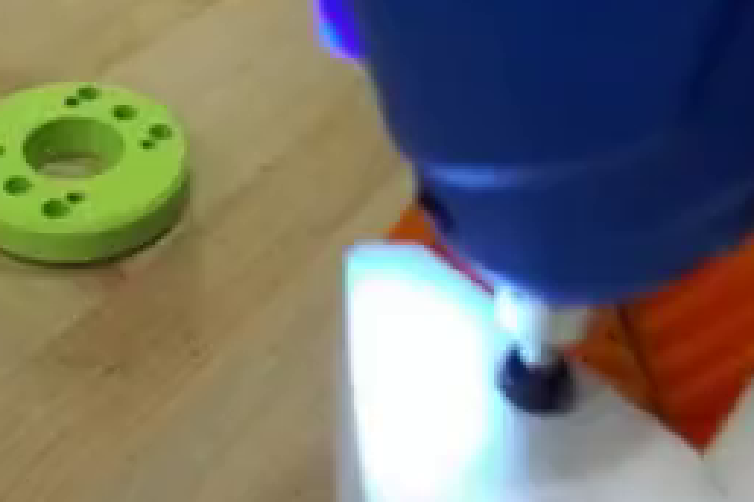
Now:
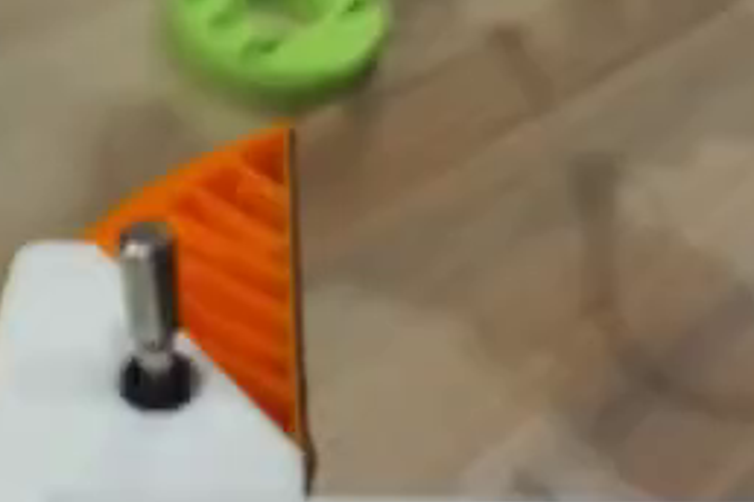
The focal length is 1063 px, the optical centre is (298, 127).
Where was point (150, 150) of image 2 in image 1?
out of view
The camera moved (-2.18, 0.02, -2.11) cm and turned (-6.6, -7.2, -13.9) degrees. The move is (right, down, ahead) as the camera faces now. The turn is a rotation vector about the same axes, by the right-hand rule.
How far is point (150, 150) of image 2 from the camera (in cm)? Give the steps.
In image 1: out of view, so can't triangulate
Estimated depth: about 39.1 cm
